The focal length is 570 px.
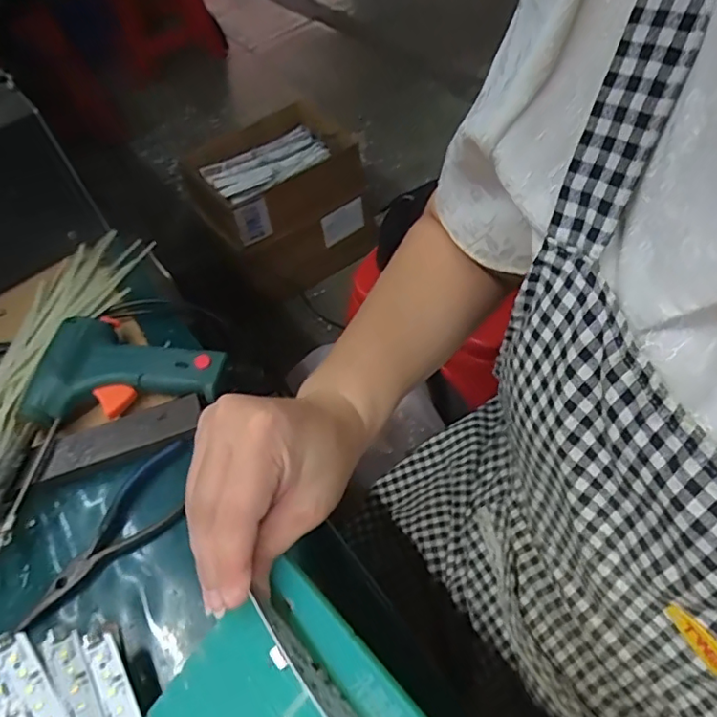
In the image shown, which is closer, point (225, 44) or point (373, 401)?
point (373, 401)

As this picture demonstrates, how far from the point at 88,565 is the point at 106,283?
25.1 cm

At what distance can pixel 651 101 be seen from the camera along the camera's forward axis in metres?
0.208

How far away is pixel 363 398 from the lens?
0.328 metres

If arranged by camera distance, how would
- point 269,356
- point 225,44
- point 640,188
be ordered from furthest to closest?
point 225,44, point 269,356, point 640,188

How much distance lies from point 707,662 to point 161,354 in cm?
37.9

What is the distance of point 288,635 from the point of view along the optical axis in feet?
0.890

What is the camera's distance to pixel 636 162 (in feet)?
0.703

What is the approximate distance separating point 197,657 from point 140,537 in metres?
0.110

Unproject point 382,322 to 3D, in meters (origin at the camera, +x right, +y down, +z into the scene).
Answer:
(0.016, -0.023, 0.369)

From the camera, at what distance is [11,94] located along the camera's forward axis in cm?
44.7

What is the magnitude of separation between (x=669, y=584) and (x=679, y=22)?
8.23 inches

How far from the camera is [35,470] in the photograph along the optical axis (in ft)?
1.315

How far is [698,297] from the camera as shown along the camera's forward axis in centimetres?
19.8

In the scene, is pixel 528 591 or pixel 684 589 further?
pixel 528 591

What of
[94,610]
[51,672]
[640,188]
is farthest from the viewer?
[94,610]

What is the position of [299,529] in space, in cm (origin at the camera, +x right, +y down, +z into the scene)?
(-2.9, 8.5, 28.3)

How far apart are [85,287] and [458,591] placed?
0.417 meters

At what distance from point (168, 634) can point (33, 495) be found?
0.140 meters

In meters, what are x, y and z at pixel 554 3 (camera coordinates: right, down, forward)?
(0.079, -0.144, 0.230)

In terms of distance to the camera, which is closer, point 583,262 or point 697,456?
point 697,456

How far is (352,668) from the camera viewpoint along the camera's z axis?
261mm

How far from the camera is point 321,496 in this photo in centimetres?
28.7
